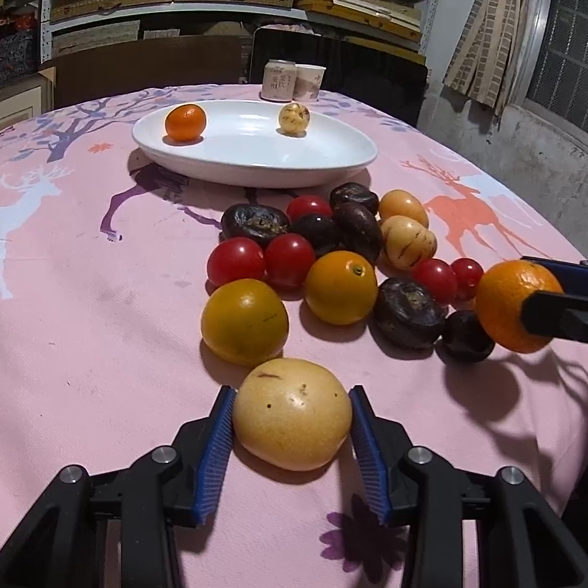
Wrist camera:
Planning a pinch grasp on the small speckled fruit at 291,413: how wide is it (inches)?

approx. 1.6 inches

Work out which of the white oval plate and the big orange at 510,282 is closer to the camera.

the big orange

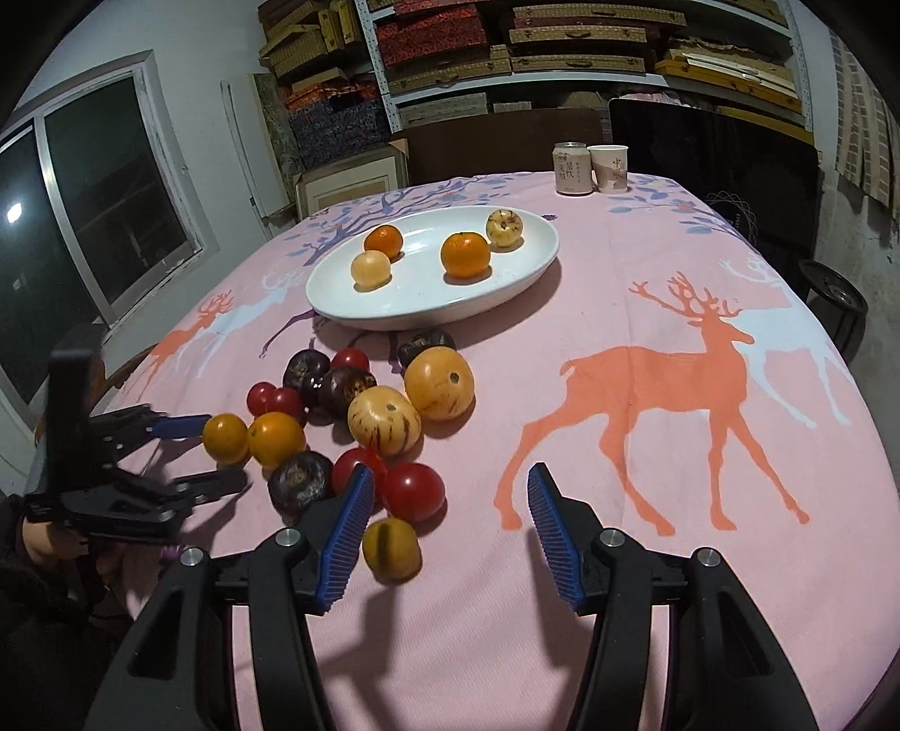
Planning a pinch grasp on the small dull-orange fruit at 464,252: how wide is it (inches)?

approx. 1.8 inches

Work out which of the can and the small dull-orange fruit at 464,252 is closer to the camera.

the small dull-orange fruit

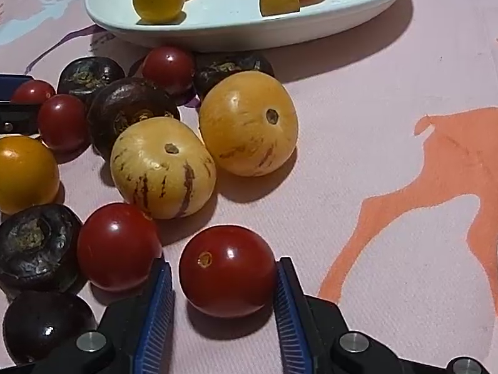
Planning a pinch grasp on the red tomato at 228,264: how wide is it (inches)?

approx. 1.1 inches

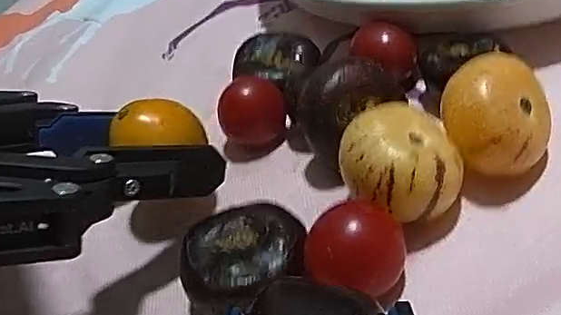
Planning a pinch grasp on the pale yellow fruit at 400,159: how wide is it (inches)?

approx. 1.6 inches

